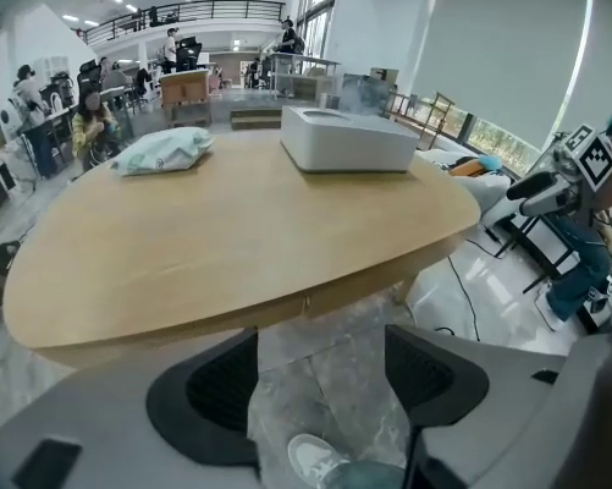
What distance is the surface at (392, 89) from the camera at (feet)?
approx. 5.8 feet
How far back from the lens is the surface at (325, 122) (feet)?
approx. 0.9 feet
what is distance of the surface at (336, 95) to the camera
Answer in feet.
approx. 8.2 feet
